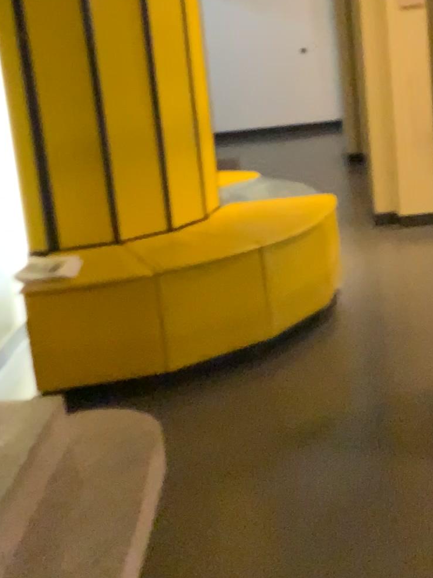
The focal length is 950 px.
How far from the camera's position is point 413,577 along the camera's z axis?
2.48m

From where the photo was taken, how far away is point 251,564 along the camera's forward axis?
2628mm

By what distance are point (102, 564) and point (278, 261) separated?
6.40 feet

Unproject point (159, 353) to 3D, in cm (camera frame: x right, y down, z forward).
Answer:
(-23, 26, 384)

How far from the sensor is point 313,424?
3.43 metres

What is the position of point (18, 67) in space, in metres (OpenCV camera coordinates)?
(-0.86, -0.95, 4.01)

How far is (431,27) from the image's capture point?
9.61 feet

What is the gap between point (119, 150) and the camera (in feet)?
13.9

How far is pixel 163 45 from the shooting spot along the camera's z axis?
431cm

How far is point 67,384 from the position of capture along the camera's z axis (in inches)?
148

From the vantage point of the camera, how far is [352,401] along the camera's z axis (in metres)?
3.58

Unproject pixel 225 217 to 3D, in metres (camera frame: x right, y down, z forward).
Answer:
(0.04, -0.33, 4.37)

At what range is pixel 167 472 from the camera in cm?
320
